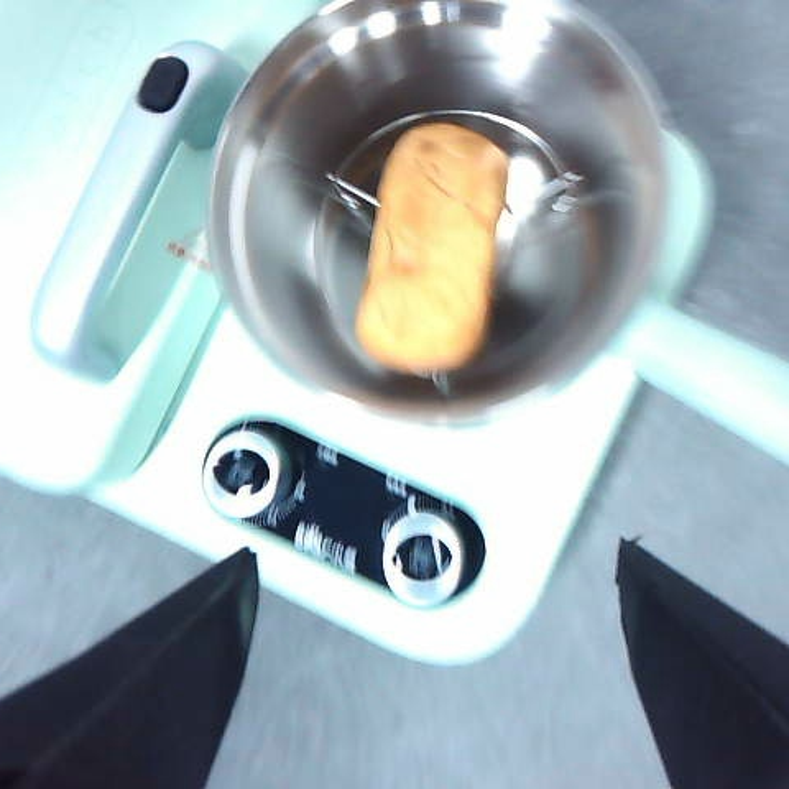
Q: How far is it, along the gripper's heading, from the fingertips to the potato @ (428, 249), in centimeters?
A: Something like 15 centimeters.
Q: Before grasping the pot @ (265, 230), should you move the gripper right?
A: No
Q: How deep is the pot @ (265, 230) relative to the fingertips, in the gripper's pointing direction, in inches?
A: Approximately 6 inches.
